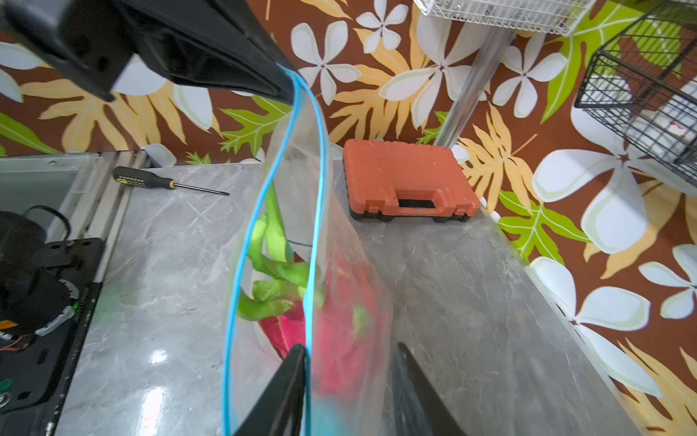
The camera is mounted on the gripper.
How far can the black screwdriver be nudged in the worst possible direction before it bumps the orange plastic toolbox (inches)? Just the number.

9

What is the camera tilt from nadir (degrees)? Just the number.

40

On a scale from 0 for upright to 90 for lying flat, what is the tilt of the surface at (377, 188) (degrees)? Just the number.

87

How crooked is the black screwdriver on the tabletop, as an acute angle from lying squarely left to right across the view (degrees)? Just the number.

1

